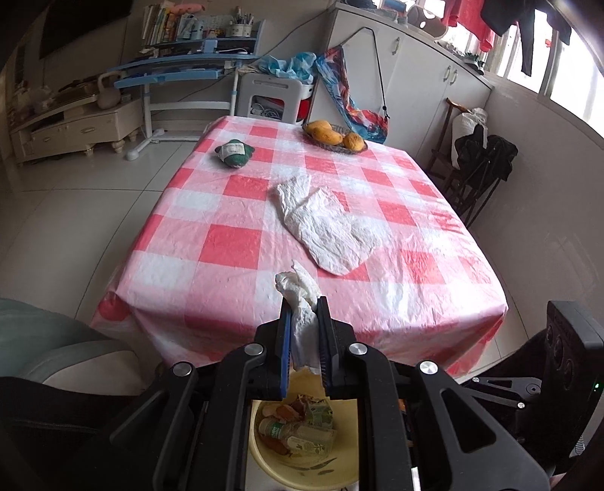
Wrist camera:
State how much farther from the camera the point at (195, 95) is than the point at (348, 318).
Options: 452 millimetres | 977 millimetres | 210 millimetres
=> 977 millimetres
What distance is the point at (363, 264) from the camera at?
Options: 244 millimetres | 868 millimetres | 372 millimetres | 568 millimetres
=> 244 millimetres
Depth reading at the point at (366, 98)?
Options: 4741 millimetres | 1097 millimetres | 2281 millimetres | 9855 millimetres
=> 1097 millimetres
